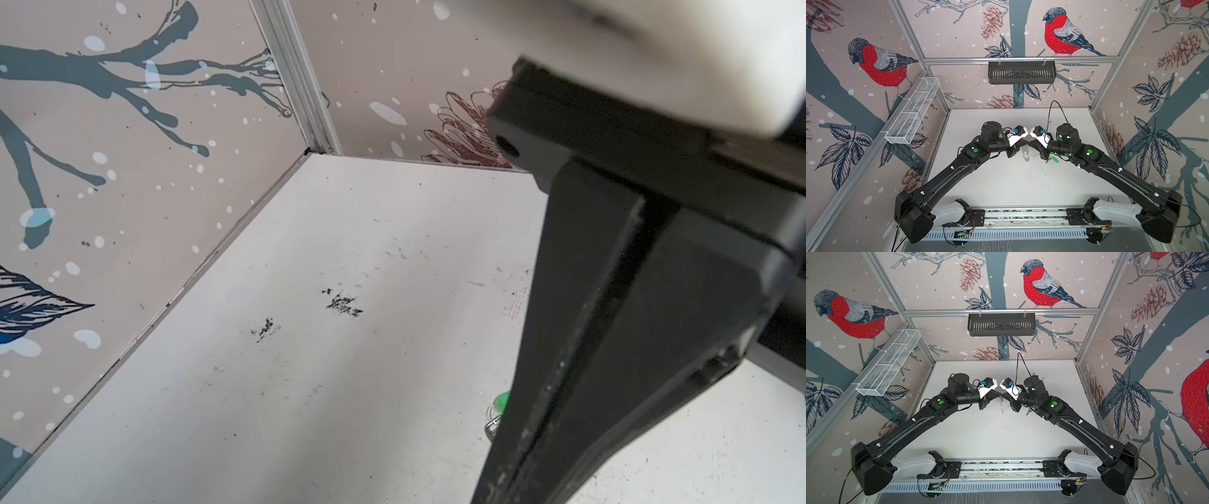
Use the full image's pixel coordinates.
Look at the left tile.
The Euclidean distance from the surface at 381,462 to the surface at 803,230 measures 16 inches.
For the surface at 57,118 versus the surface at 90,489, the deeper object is the surface at 57,118.
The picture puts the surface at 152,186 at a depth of 26 inches.
